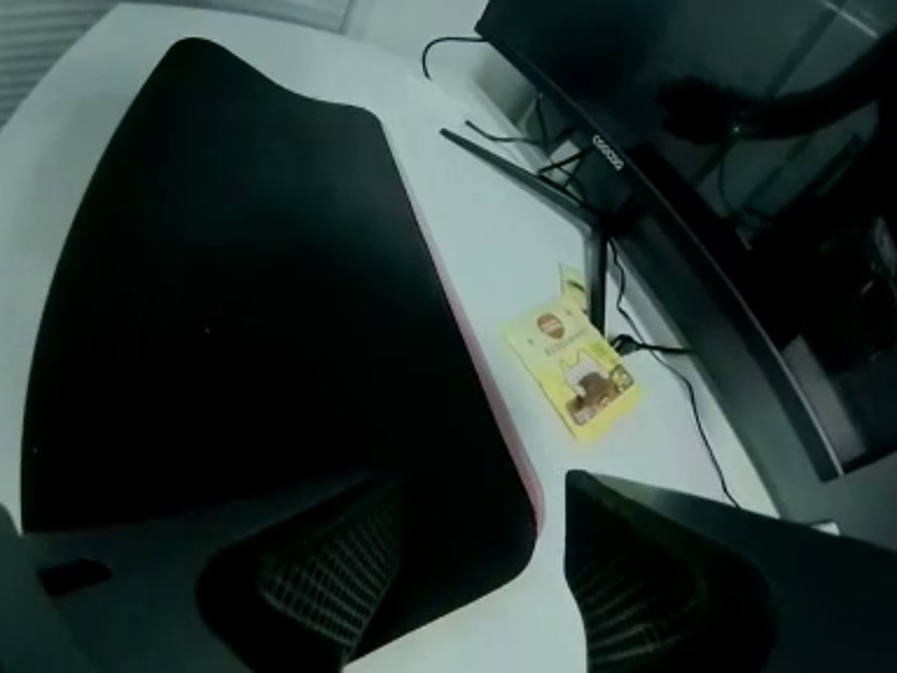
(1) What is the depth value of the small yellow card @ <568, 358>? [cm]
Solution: 24.6 centimeters
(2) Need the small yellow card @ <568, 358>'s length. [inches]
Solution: 3.9 inches
